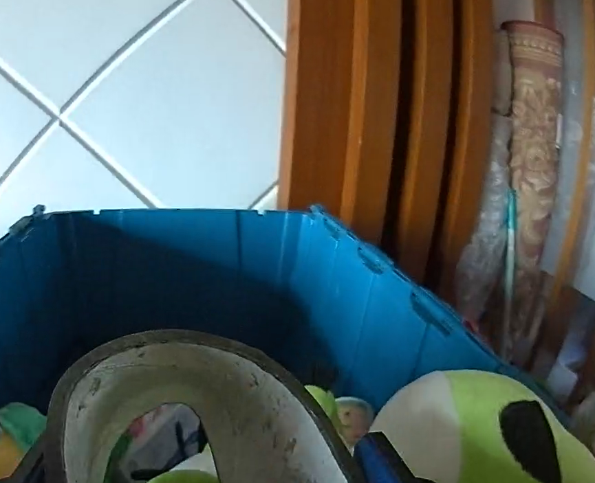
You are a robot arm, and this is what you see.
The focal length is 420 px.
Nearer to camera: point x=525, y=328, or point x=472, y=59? Point x=472, y=59
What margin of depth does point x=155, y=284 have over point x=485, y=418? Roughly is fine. 0.46 metres
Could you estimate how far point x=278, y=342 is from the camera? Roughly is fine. 0.63 metres
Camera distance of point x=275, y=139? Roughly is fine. 0.88 metres
